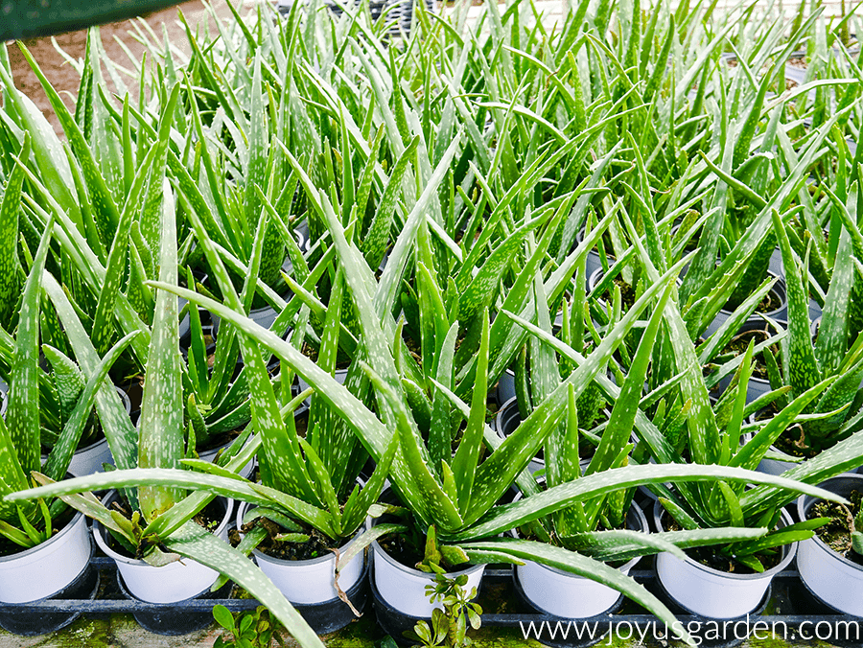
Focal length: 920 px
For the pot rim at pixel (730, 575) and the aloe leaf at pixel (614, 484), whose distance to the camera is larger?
pot rim

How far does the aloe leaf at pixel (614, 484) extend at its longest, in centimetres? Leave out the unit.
26.0

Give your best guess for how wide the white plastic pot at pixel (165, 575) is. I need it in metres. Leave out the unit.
0.093

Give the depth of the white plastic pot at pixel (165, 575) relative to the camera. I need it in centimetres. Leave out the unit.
69.7

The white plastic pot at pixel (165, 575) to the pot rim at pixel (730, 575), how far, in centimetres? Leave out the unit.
42.4

